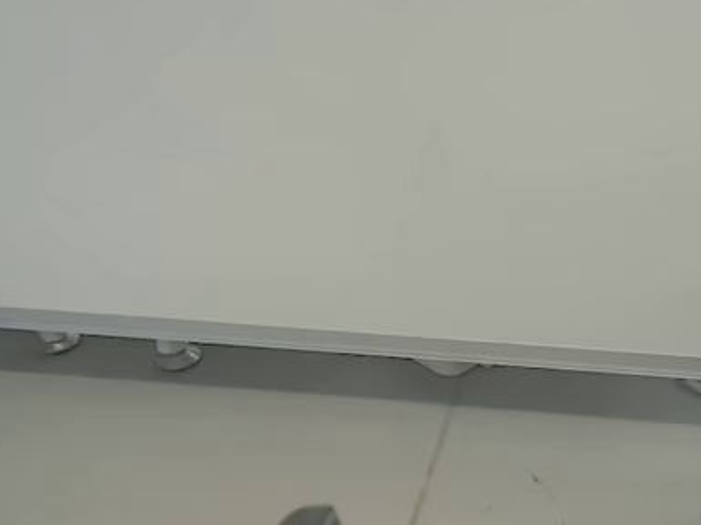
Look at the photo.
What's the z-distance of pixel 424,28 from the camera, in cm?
57.3 centimeters
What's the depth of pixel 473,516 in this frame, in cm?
61.4 centimeters
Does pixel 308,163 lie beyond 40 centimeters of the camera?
Yes
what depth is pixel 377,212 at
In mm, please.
651 millimeters
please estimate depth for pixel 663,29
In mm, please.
538 millimeters
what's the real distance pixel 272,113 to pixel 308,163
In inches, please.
1.6 inches
